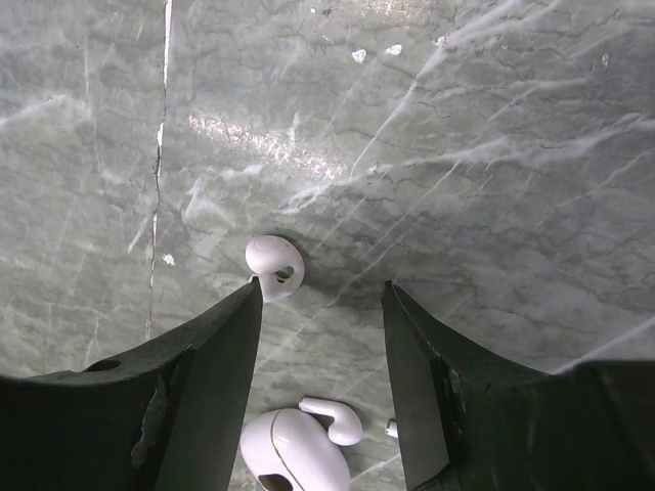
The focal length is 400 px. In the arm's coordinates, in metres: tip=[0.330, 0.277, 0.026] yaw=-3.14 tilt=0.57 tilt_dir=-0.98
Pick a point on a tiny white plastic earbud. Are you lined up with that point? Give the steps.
Tiny white plastic earbud: pixel (273, 260)
Where the gripper would land: (331, 278)
Offset right in the picture ≈ -0.020 m
Offset up in the picture ≈ 0.009 m
Picture right, in the arm's axes = (cos(yaw), sin(yaw)) = (cos(-3.14), sin(-3.14)) = (-1.000, -0.002)
Picture up, in the arm's axes = (-sin(yaw), cos(yaw)) = (0.002, -1.000)
Move = offset right × picture right + offset up × picture up = -0.020 × (-1.000, -0.002) + 0.009 × (0.002, -1.000) = (0.020, -0.009) m
Goal = tip + move = (0.330, 0.277) + (0.020, -0.009) = (0.350, 0.268) m
Distance to move = √(0.020² + (-0.009)²) = 0.022 m
Lined up (within 0.02 m)? 0.022 ≥ 0.02, so no
